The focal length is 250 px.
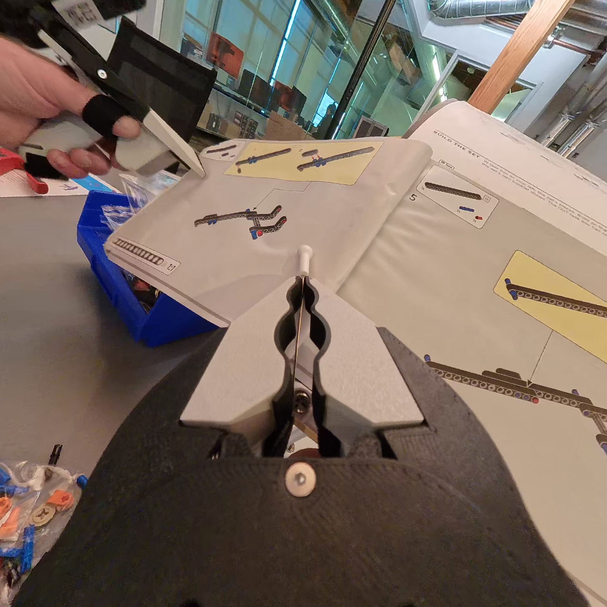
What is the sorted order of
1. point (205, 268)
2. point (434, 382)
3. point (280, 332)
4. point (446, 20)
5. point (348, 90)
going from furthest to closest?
point (446, 20), point (348, 90), point (205, 268), point (280, 332), point (434, 382)

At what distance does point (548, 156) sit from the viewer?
0.257 metres

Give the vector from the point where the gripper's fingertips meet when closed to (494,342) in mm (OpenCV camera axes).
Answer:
(117, 39, 5)

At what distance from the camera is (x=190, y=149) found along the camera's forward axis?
26.3cm

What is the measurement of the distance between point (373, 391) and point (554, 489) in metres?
0.145

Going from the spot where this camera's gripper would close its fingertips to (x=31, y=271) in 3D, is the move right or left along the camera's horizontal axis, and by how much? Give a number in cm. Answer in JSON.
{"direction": "left", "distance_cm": 34.3}

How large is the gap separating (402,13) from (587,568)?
4.844 meters

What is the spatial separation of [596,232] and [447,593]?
0.271m

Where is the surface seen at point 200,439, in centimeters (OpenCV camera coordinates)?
(-2.4, 3.2, 6.0)

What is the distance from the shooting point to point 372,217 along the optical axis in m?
0.170

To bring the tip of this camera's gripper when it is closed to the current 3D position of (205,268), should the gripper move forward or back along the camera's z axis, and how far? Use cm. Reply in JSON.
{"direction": "forward", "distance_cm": 3.6}

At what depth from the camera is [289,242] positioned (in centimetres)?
17.9

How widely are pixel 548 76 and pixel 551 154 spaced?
3.850m

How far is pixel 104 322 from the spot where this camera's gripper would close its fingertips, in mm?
295

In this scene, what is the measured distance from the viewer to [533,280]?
0.557ft

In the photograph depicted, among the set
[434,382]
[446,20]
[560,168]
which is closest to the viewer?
[434,382]

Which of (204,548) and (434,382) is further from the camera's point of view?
(434,382)

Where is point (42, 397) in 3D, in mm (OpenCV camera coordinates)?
(-236, 85, 230)

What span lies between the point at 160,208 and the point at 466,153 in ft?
0.903

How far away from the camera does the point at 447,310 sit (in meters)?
0.162

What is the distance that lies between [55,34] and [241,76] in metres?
5.831

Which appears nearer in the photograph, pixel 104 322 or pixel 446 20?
pixel 104 322

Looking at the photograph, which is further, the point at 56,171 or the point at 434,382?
the point at 56,171

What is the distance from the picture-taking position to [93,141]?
0.244 m

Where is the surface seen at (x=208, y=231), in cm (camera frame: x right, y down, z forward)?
(-7.9, -6.0, 21.2)

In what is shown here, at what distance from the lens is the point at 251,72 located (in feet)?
15.365

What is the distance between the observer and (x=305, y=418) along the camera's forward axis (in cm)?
13.1
